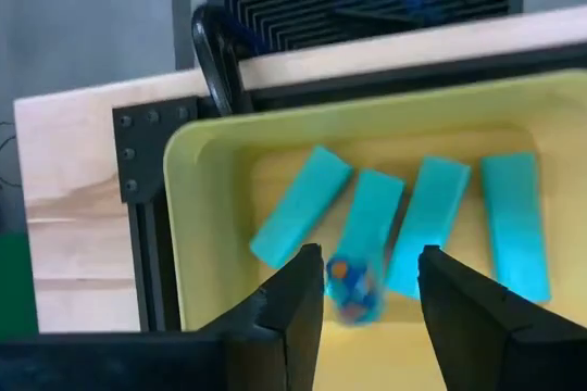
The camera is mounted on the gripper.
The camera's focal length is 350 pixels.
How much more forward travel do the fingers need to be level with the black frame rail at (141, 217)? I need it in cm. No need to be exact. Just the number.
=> 11
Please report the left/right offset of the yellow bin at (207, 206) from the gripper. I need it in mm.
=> 80 left
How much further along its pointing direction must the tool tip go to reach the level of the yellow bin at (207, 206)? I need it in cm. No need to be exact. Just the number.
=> 8
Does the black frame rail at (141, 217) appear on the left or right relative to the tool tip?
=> left
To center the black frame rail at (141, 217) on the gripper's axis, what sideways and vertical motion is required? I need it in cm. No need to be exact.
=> 14 left, 3 down
